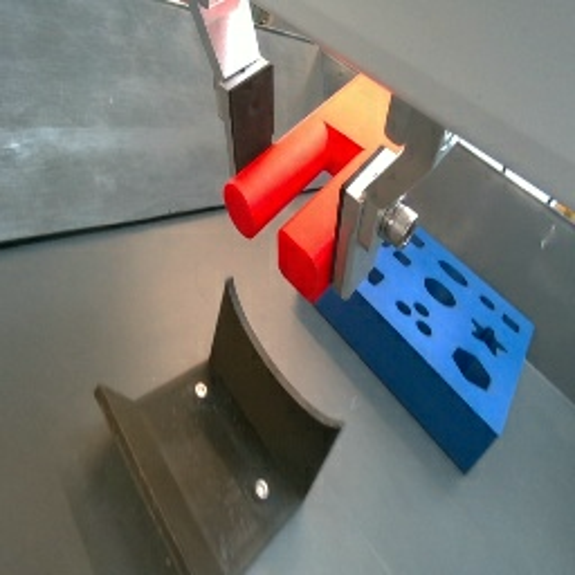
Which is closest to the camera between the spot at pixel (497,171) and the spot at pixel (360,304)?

the spot at pixel (360,304)

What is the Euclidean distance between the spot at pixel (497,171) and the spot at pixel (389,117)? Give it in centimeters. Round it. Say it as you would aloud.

fifty-three centimetres

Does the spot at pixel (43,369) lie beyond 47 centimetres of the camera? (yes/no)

no

